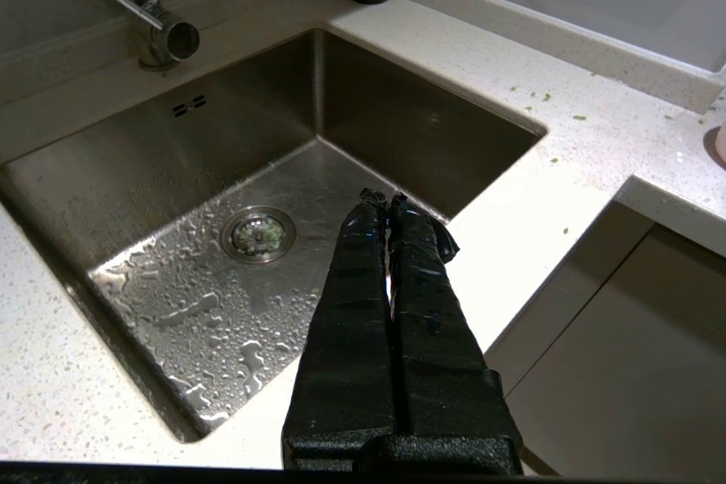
Distance of the drain from the lens?
[1] 24 cm
[2] 68 cm
[3] 41 cm
[4] 113 cm
-> 2
To pick up the drain, how wide is it across?
[1] 3 cm
[2] 11 cm
[3] 6 cm
[4] 22 cm
-> 2
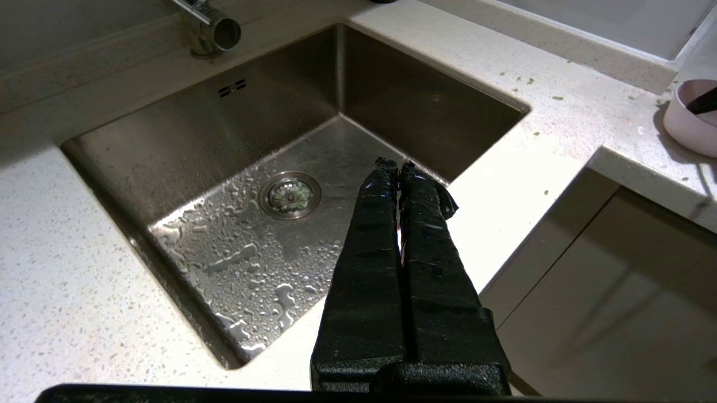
Distance of the drain from the lens?
[1] 68 cm
[2] 17 cm
[3] 34 cm
[4] 9 cm
-> 1
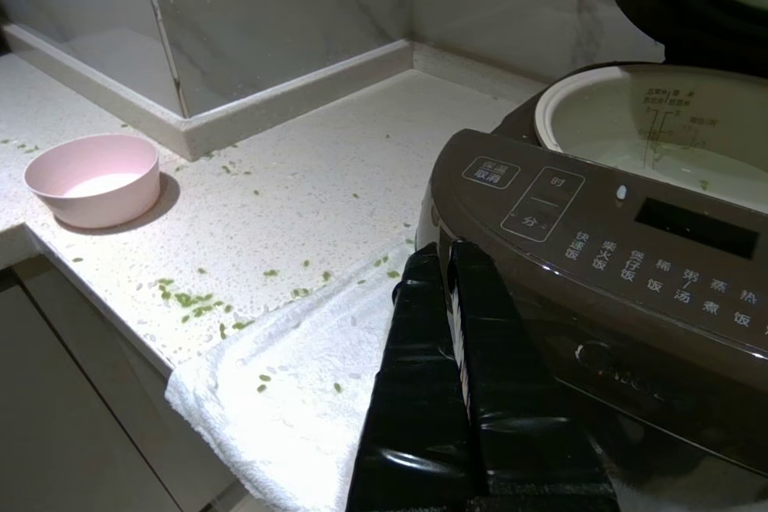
Distance of the bowl at (92, 176) from the lens?
[1] 77 cm
[2] 54 cm
[3] 38 cm
-> 2
